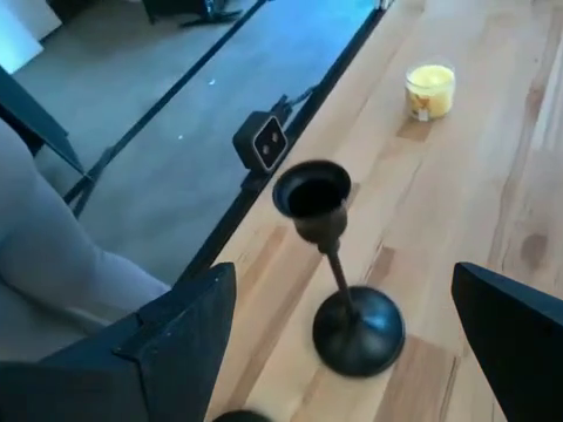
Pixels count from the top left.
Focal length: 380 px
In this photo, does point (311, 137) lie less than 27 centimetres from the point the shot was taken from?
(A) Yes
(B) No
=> (B) No
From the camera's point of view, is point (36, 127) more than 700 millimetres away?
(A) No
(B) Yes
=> (B) Yes
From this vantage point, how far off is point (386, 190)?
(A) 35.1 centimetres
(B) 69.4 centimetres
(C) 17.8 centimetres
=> (A) 35.1 centimetres
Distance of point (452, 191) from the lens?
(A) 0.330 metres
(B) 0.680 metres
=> (A) 0.330 metres
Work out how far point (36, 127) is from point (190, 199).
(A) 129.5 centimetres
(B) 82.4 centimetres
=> (B) 82.4 centimetres
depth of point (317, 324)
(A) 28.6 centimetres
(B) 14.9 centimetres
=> (A) 28.6 centimetres
